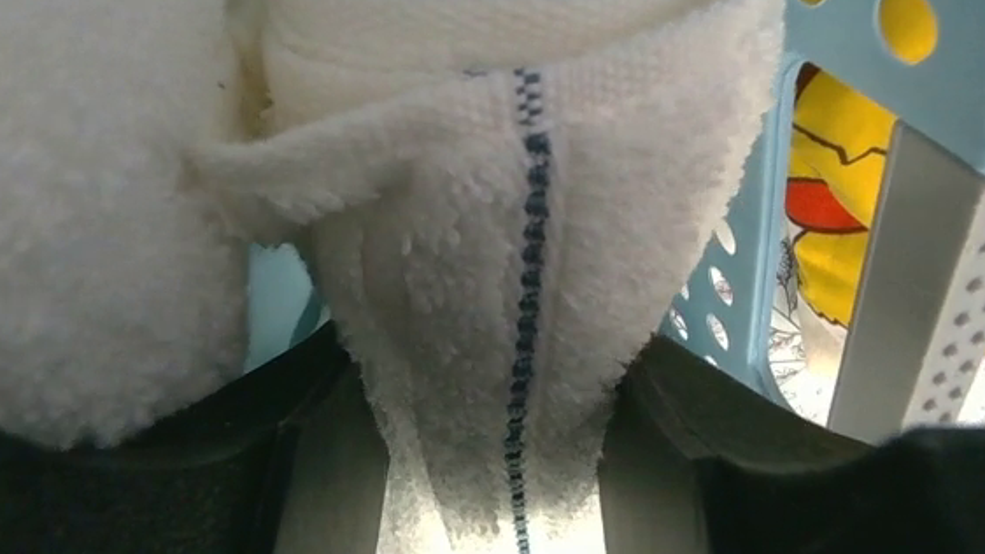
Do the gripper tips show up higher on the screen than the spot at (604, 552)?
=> yes
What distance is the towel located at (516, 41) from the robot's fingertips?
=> roughly 8.4 cm
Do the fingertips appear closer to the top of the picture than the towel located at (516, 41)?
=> no
